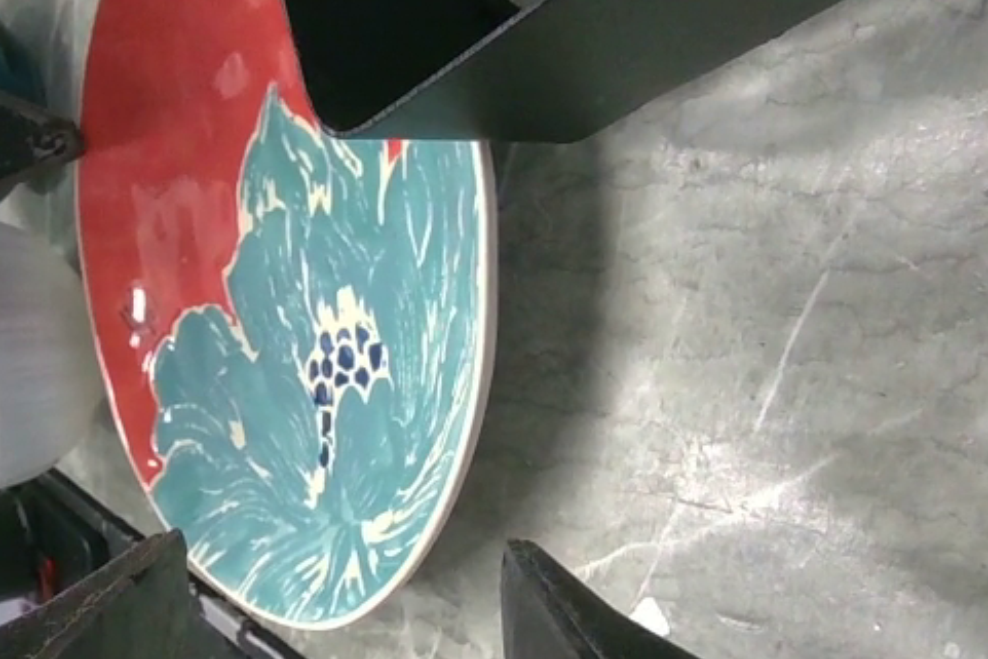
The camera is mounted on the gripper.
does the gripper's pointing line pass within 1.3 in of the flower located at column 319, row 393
no

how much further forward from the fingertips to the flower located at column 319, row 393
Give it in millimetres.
Around 94 mm to go.

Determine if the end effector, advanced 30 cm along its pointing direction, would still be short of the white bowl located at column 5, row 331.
no

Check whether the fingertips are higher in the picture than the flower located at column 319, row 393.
No.

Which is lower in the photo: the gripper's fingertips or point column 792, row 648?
Point column 792, row 648 is lower in the photo.

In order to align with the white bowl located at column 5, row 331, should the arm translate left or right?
Looks like left.

